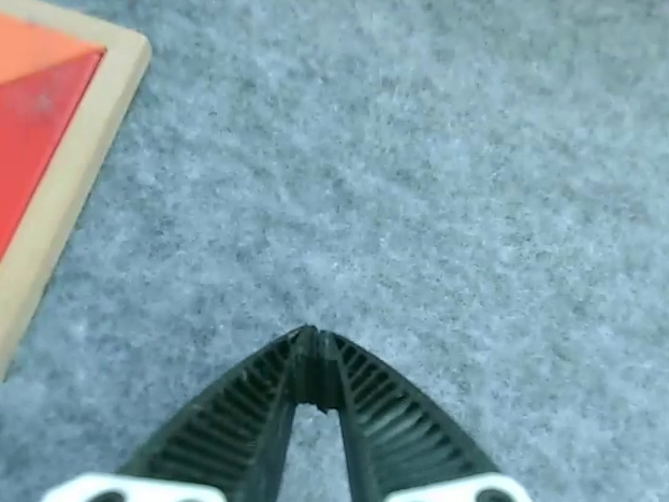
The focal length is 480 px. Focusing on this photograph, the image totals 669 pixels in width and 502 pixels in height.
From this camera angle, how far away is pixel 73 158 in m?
0.143

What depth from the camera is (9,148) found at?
140 mm

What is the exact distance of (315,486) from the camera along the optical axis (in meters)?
0.135

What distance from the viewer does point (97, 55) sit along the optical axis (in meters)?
0.153

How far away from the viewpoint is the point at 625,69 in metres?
0.192

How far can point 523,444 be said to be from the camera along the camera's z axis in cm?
14.6

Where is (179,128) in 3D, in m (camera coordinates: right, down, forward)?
(-0.050, -0.040, 0.160)

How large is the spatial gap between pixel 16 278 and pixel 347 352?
92mm

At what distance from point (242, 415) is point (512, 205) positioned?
4.69 inches

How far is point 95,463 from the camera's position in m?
0.129

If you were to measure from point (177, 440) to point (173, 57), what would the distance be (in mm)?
131

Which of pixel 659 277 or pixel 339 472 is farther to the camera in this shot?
pixel 659 277

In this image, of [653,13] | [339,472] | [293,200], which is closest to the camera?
[339,472]

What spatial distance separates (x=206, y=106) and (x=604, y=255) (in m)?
0.145

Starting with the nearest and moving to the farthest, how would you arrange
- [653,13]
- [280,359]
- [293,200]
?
[280,359] < [293,200] < [653,13]

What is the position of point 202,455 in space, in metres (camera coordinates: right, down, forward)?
(-0.022, 0.034, 0.083)

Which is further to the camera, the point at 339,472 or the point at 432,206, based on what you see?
the point at 432,206

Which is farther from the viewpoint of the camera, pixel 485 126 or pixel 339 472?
pixel 485 126

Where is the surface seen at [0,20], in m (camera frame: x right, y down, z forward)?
(-0.103, -0.071, 0.150)

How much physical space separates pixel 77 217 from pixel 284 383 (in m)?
0.088

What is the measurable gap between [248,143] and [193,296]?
53mm

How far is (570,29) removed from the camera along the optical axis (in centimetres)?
19.4

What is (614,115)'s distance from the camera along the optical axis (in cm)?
18.5
